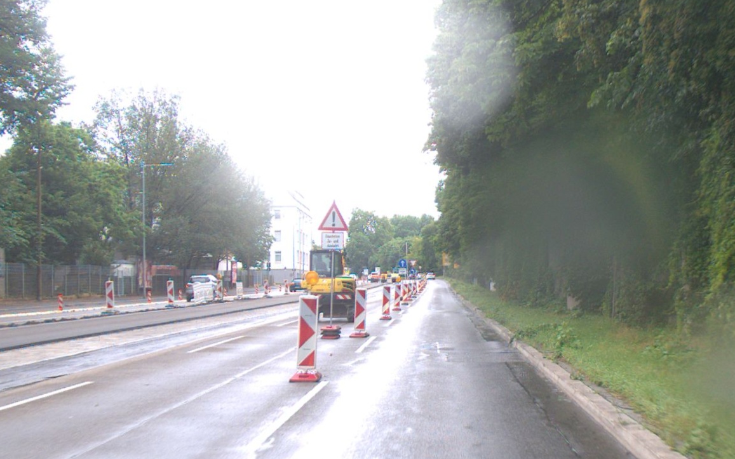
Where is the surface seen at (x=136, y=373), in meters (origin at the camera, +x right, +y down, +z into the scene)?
(-3.78, 2.27, 17.25)

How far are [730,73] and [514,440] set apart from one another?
6387 millimetres

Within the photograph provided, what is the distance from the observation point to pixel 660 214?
23201 millimetres

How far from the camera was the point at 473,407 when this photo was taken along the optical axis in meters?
12.6

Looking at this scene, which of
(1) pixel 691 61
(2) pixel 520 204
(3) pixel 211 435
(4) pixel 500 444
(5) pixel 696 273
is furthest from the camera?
(2) pixel 520 204

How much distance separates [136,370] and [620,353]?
8.20 metres

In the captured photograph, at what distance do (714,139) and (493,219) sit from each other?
52.0m

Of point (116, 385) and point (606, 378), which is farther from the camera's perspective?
point (116, 385)

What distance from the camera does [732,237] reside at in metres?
14.6

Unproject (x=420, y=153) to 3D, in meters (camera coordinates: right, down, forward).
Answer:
(2.34, -3.17, 44.74)

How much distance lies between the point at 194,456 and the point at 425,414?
352 centimetres

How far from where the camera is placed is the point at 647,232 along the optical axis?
22.7 metres

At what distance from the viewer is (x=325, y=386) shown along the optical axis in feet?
49.2

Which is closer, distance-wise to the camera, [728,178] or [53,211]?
[728,178]

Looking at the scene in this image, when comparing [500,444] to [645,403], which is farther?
[645,403]

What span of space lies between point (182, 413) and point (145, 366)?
22.4ft

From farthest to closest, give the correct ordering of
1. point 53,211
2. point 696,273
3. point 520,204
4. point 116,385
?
1. point 53,211
2. point 520,204
3. point 696,273
4. point 116,385

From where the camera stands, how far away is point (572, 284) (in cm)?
3548

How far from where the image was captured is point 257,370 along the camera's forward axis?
696 inches

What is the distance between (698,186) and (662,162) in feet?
2.61

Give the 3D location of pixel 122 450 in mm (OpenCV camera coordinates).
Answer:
(-2265, 1963, 9752)

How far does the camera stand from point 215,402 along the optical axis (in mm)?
13332

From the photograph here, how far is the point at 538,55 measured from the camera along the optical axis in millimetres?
24251
